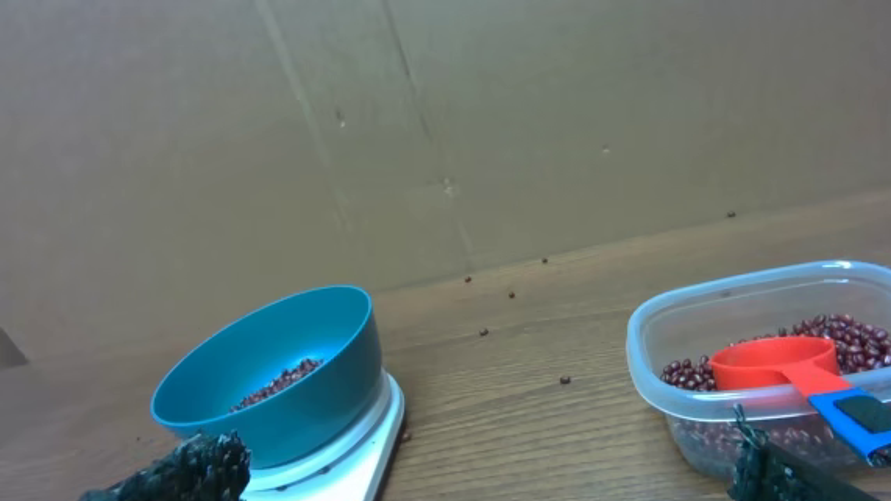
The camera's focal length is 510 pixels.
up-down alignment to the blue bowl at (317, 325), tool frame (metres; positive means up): -0.16
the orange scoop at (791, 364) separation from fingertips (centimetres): 22
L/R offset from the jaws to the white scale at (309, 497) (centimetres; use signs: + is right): -13
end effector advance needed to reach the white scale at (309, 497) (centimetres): 17
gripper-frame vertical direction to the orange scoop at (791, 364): down
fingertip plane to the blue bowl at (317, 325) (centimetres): 32
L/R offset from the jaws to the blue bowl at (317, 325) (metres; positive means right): -0.16
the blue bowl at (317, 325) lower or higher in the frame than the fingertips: higher
